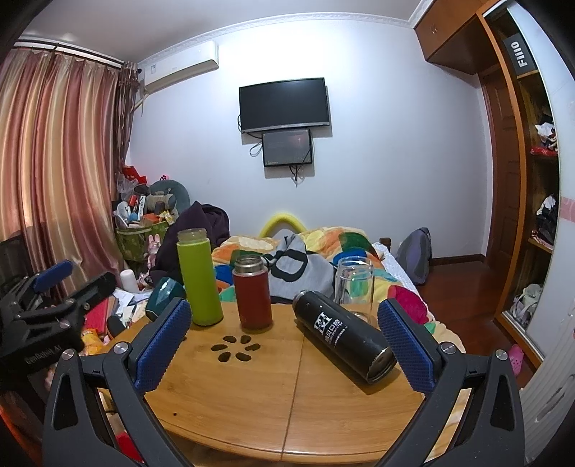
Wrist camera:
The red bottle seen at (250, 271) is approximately 2 in in width.
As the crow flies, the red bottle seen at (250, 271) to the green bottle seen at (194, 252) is 4 in.
